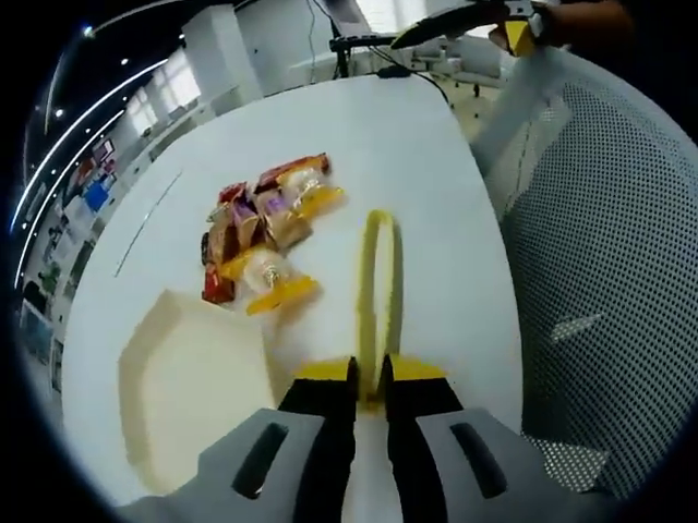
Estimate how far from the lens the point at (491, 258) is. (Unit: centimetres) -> I'd estimate 15.2 centimetres.
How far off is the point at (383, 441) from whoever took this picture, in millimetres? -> Roughly 98 millimetres.
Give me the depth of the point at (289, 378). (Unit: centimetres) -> That's 12.6 centimetres.
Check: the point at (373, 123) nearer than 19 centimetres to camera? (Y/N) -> N.
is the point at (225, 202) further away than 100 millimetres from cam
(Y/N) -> Y.
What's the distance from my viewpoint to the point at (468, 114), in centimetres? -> I'd estimate 184.7 centimetres.
